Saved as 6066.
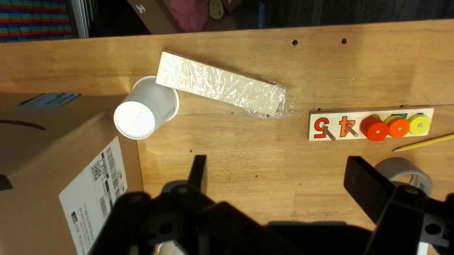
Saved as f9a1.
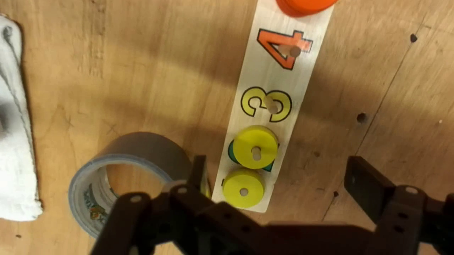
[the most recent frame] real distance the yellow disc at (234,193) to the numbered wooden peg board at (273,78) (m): 0.105
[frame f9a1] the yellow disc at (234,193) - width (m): 0.037
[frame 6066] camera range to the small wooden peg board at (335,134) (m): 0.490
